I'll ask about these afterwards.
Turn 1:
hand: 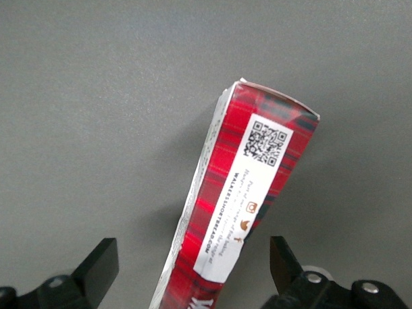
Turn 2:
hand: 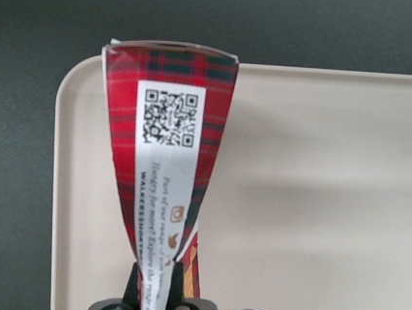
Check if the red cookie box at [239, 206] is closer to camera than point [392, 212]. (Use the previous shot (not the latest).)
Yes

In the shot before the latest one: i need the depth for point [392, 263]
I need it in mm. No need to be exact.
Approx. 228mm

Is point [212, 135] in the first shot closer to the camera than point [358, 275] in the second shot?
Yes

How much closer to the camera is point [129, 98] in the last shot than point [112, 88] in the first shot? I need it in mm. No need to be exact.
104mm

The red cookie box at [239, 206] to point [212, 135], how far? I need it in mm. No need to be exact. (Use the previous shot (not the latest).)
Approx. 34mm

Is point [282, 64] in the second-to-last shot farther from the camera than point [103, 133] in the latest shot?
No

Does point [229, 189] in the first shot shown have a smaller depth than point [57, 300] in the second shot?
Yes

